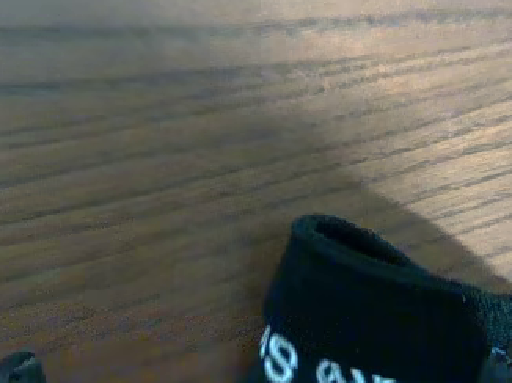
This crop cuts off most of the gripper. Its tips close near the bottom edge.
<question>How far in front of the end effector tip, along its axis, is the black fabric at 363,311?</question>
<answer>In the gripper's forward direction, the gap from the tips to the black fabric at 363,311 measures 0.015 m.</answer>
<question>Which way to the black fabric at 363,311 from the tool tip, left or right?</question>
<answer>In this image, the black fabric at 363,311 sits on the gripper's right.</answer>
